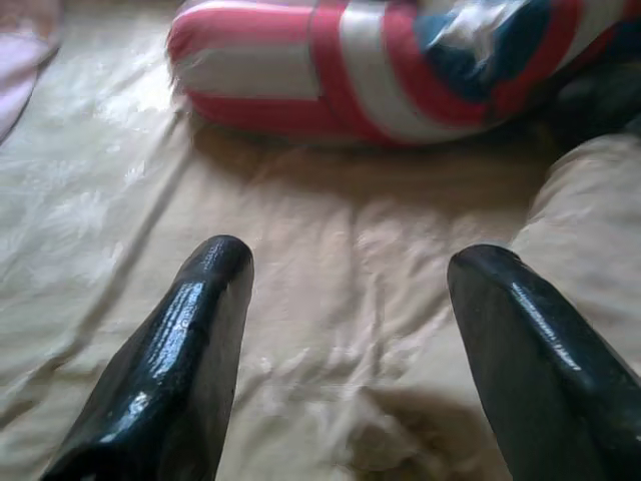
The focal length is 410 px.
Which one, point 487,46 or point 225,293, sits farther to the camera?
point 487,46

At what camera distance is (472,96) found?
1.946 ft

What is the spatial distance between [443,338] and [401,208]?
0.834 feet

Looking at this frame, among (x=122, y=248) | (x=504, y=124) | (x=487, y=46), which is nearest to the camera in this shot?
(x=122, y=248)

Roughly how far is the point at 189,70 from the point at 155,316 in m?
0.640

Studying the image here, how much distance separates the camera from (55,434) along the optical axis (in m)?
0.350

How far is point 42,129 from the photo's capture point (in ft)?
2.210

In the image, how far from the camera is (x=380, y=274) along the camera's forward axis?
1.676 feet

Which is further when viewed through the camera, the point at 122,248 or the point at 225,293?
the point at 122,248

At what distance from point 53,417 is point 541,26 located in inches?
30.03

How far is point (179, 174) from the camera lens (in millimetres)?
615

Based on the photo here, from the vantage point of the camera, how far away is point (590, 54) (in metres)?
0.596

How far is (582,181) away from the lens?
0.515 m

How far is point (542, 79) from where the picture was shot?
60.8 cm

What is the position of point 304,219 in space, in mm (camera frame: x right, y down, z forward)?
(-23, -30, 569)

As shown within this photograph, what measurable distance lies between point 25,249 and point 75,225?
0.201ft

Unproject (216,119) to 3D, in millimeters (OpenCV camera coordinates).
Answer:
(-173, -200, 663)

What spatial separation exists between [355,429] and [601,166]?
0.469 m

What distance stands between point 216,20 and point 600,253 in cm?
58.3

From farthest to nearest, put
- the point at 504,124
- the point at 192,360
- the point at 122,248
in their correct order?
the point at 504,124 > the point at 122,248 > the point at 192,360

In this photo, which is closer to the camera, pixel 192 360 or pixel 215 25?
pixel 192 360

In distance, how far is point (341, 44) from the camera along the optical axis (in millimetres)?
567

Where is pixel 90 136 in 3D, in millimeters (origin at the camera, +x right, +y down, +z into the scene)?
(-386, -175, 669)
